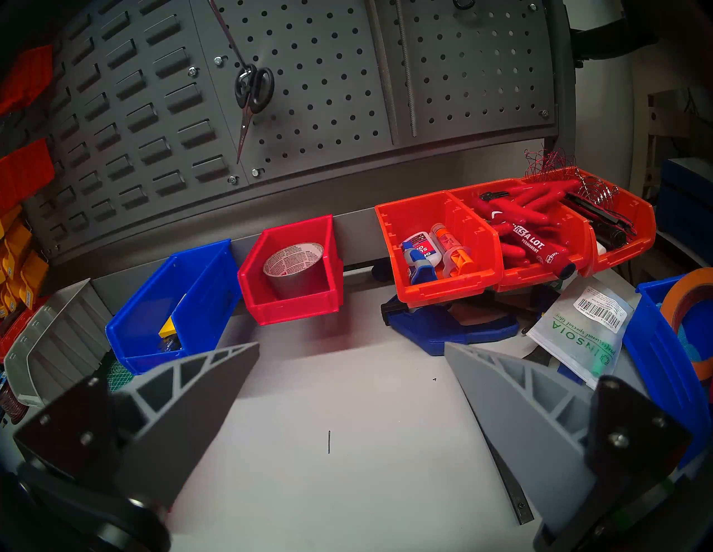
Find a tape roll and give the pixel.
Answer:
(293, 266)

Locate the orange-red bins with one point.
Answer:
(501,238)

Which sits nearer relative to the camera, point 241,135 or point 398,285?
point 398,285

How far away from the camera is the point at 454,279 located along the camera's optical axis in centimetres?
25.8

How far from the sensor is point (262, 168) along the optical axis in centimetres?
37.4

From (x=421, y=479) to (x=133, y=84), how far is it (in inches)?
22.81

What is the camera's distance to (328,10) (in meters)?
0.273

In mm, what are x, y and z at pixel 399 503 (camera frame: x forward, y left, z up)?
(208, -41, -199)

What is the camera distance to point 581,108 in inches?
17.01

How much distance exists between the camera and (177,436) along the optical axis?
6.1 cm

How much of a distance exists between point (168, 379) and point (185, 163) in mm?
395

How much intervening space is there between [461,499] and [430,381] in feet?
0.419

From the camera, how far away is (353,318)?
430mm

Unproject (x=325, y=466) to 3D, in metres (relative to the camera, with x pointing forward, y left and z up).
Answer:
(0.251, 0.026, -0.192)

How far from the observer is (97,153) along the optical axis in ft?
1.114

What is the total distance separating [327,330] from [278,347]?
80 mm

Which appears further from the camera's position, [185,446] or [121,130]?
[121,130]

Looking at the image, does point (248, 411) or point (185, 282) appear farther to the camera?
point (185, 282)

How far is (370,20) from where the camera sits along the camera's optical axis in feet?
0.904
